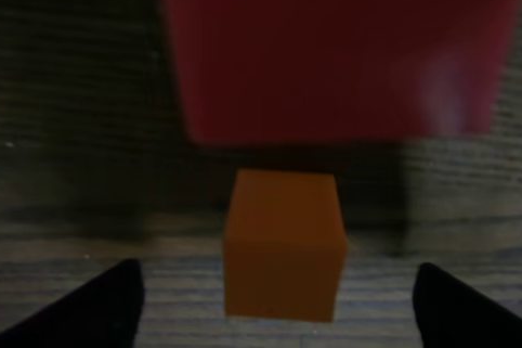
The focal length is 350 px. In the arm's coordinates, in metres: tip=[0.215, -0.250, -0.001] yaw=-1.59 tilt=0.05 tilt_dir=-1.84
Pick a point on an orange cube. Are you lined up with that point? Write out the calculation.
Orange cube: pixel (284, 245)
Spot straight below the gripper: (275, 250)
Gap right in the picture ≈ 0.002 m
Gap up in the picture ≈ 0.027 m
Picture right, in the arm's axes = (cos(yaw), sin(yaw)) = (cos(-1.59), sin(-1.59)) = (-0.019, -1.000)
Picture up, in the arm's axes = (-sin(yaw), cos(yaw)) = (1.000, -0.019)
Move = gap right * picture right + gap up * picture up = 0.002 * (-0.019, -1.000) + 0.027 * (1.000, -0.019) = (0.027, -0.003) m
Goal = tip + move = (0.215, -0.250) + (0.027, -0.003) = (0.242, -0.253) m
Distance to move = sqrt(0.027^2 + (-0.003)^2) = 0.027 m
Lined up (within 0.02 m)? 0.027 >= 0.02, so no
